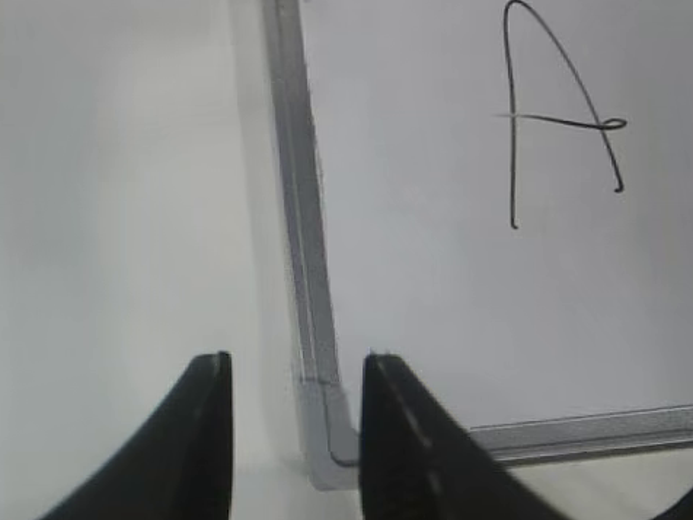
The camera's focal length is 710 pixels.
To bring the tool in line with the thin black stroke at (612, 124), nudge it right.
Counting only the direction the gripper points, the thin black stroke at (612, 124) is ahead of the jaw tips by 22.6 cm.
